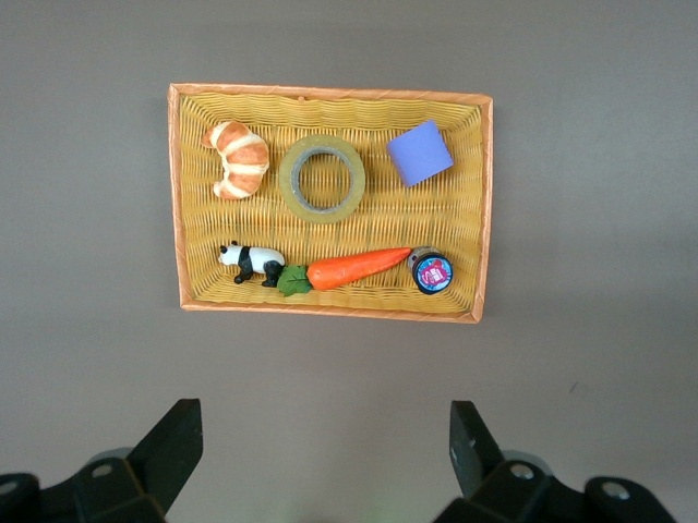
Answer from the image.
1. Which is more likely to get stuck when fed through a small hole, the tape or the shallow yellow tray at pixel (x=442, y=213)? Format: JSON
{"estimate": "the shallow yellow tray"}
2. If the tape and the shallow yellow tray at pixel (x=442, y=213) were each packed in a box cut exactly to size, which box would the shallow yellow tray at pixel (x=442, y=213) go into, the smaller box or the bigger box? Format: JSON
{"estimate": "the bigger box"}
